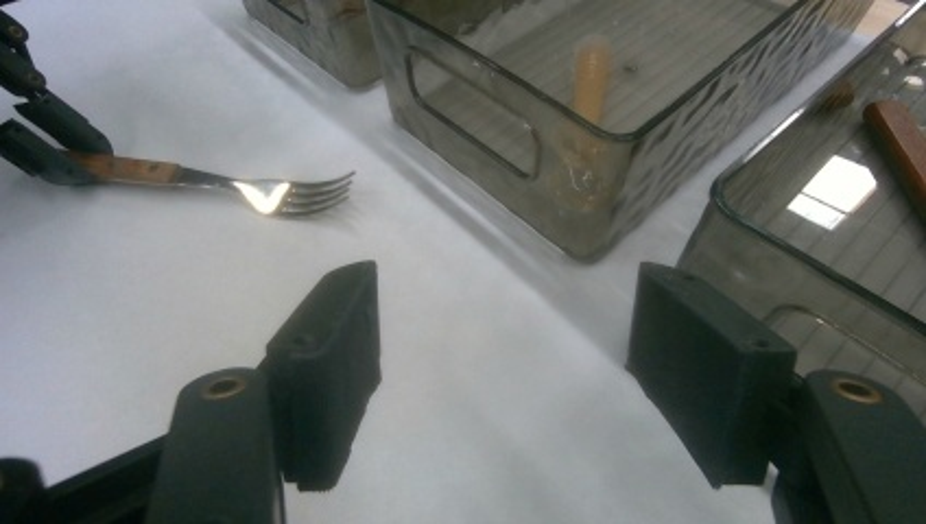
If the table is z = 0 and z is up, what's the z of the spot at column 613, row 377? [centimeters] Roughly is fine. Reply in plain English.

It's 0 cm up.

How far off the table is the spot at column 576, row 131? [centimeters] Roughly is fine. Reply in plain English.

Its height is 7 cm.

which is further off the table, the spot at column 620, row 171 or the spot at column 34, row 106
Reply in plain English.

It's the spot at column 620, row 171.

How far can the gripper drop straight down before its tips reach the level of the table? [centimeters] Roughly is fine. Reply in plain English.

The tips are 9 cm up.

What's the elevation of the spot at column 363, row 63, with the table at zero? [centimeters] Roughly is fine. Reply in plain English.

Its height is 2 cm.

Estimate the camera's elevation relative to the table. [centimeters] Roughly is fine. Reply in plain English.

It's 19 cm up.

